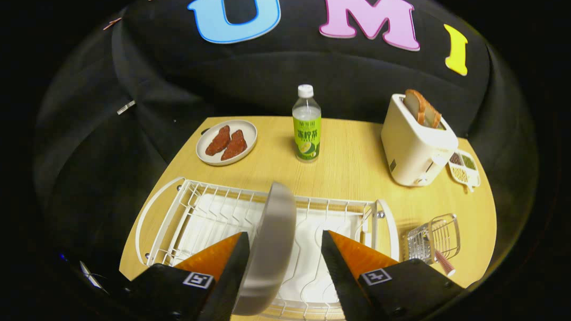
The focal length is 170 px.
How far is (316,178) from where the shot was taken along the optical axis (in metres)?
0.391

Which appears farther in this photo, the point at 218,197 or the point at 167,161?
the point at 167,161

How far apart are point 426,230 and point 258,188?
35.8 cm

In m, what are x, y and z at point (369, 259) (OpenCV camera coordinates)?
(0.053, 0.071, 0.082)

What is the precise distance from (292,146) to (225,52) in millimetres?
413

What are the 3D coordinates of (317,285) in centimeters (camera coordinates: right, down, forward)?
(5.2, 23.5, 20.8)

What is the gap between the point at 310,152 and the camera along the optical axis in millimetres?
397

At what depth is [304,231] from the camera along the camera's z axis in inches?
11.47

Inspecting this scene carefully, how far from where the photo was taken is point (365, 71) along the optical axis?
43.3 cm

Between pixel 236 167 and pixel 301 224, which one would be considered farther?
pixel 236 167

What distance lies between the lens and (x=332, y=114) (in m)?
0.585

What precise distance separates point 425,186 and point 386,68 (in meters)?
0.422

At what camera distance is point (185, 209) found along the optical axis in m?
0.342

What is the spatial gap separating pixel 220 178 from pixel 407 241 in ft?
1.511

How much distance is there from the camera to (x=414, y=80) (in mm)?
411

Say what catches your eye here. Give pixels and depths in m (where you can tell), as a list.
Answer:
- drink bottle (307, 123): 0.330 m
- grey plate (269, 248)
- small wire basket (432, 238)
- white wire dish rack (166, 222)
- spoon (444, 262)

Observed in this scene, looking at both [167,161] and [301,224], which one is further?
[167,161]

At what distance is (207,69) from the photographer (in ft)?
1.558
